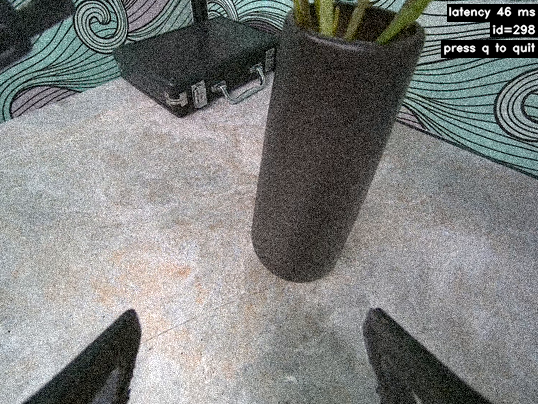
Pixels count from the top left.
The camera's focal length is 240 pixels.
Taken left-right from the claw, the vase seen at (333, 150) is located 5 centimetres right.
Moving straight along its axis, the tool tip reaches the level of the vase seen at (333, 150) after 8 centimetres.
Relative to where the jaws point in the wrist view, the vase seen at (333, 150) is 4 centimetres up.
